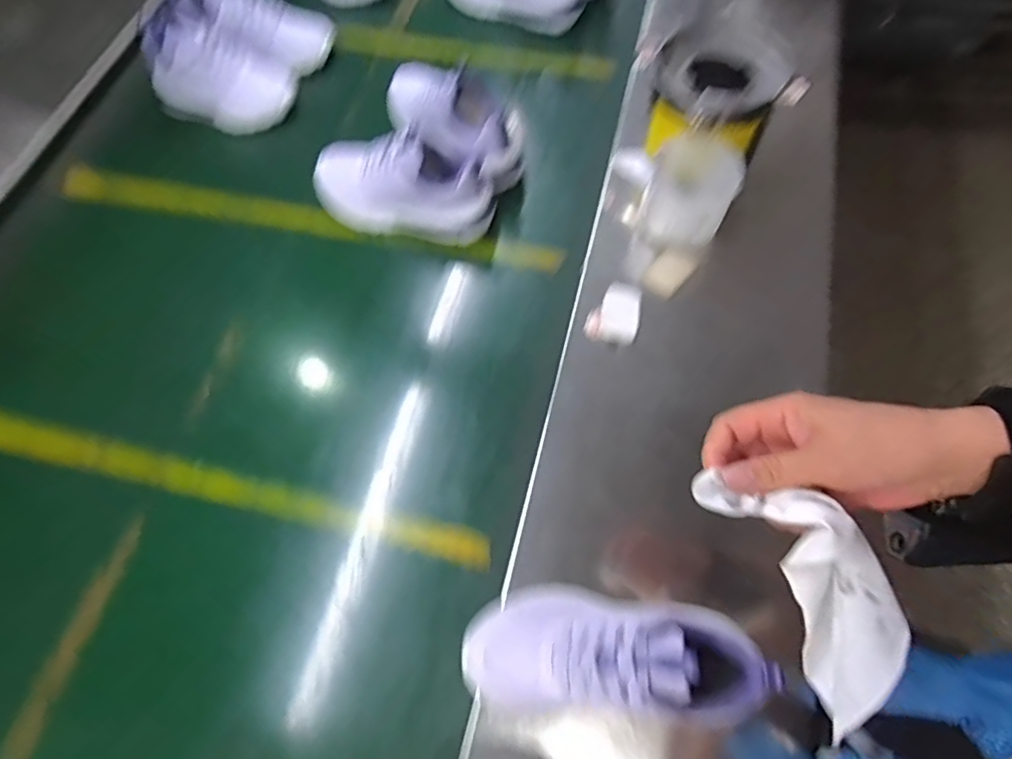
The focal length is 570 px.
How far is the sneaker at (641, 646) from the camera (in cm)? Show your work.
Edge pixels: (462, 642), (777, 665)
Physical size across the view: about 23.7 cm
Size in the image = sqrt((777 - 462)^2 + (665 - 642)^2) = 316 px
Distance = focal length * physical size / size in the image = 570 * 23.7 / 316 = 42.8 cm
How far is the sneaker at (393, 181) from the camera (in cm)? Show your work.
Edge pixels: (313, 173), (497, 200)
Physical size across the view: about 22.7 cm
Size in the image = sqrt((497 - 313)^2 + (200 - 173)^2) = 186 px
Distance = focal length * physical size / size in the image = 570 * 22.7 / 186 = 69.6 cm
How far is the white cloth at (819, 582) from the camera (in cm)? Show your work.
Edge pixels: (704, 469), (853, 732)
Physical size across the view: about 16.4 cm
Size in the image = sqrt((853 - 704)^2 + (732 - 469)^2) = 302 px
Distance = focal length * physical size / size in the image = 570 * 16.4 / 302 = 31.0 cm
